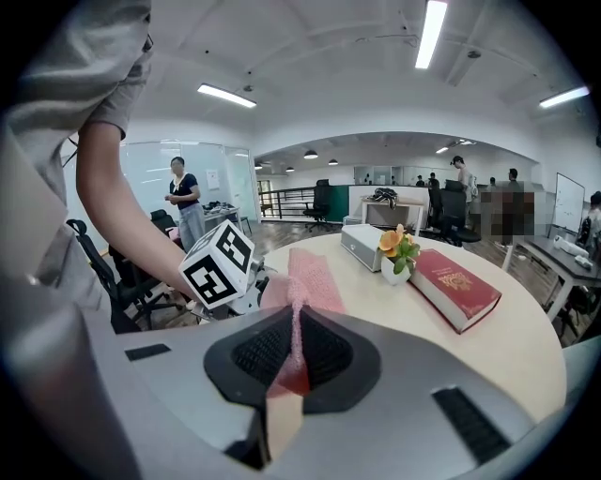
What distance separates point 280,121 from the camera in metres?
3.177

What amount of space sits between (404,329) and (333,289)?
0.230m

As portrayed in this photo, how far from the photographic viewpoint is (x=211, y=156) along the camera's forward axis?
9.467ft

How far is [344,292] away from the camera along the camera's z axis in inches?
13.44

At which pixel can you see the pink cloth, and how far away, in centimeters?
(307, 272), 13.4 centimeters

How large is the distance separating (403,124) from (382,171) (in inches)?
63.13

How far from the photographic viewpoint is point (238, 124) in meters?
3.223

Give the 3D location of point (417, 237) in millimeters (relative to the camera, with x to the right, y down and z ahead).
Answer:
(622, -1, 621)

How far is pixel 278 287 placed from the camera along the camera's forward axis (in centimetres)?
12.4

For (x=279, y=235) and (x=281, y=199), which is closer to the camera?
(x=279, y=235)

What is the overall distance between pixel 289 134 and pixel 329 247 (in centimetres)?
382.8

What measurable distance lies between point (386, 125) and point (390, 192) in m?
1.720

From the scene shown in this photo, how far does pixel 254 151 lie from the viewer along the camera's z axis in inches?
150.88

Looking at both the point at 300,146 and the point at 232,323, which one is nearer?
the point at 232,323

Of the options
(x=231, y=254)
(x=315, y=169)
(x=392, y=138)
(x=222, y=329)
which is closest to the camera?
(x=222, y=329)

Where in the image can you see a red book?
(456, 287)

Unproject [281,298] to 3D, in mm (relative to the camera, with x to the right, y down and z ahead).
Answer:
(-16, 54, 120)

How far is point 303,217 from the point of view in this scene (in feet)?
13.560

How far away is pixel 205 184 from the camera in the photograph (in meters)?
2.895
